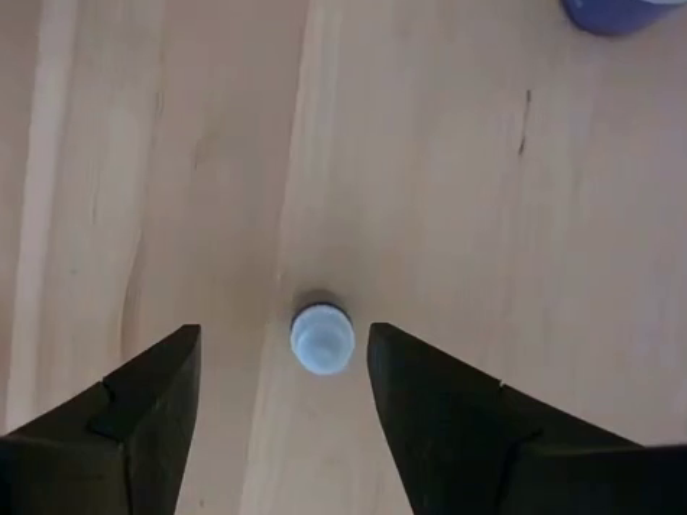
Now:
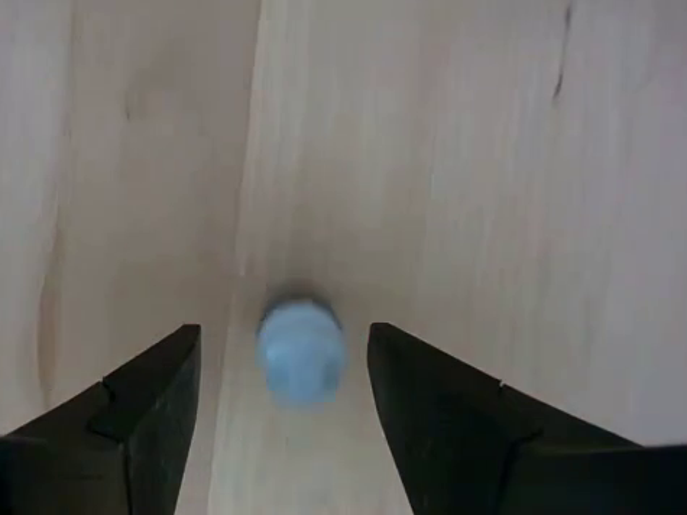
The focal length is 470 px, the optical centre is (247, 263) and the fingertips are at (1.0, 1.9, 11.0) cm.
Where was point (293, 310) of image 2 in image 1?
[316, 309]
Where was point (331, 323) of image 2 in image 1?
[345, 320]
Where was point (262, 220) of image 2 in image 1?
[294, 241]
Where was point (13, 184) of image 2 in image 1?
[108, 212]
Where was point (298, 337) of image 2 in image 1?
[321, 330]
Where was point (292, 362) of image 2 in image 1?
[317, 348]
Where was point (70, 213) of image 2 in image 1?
[149, 235]
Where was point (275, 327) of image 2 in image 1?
[303, 322]
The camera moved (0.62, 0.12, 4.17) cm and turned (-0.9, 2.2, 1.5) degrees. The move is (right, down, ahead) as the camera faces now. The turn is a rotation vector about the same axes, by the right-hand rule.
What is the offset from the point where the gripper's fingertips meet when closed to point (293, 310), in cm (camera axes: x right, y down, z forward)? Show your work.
Match in image 1: (316, 309)
Lens distortion: small
Corrected for the turn = (316, 309) rotated by (0.9, -2.2, -1.5) degrees = (299, 300)
Parallax in y = 300 − 310 = -10 px
Pixels from centre = 300 − 263 = 37 px
Depth = (focal length × move down − pixels from centre × move ahead) ÷ parallax = (470 × 0.12 − 37 × 4.17) ÷ (-10) = (56.4 − 154.29) ÷ (-10) = -97.89 ÷ (-10) = 9.8 cm
Right of the camera = (x − centre x) × depth ÷ focal length = (293 − 247) × 9.8 ÷ 470 = 1.0 cm
Down from the camera = (y − centre y) × depth ÷ focal length = (310 − 263) × 9.8 ÷ 470 = 1.0 cm
From the fingertips = (right, down, depth) − fingertips = (1.0, 1.0, 9.8) − (1.0, 1.9, 11.0) = (0.0, -0.9, -1.2) cm
Between the fingers? maybe
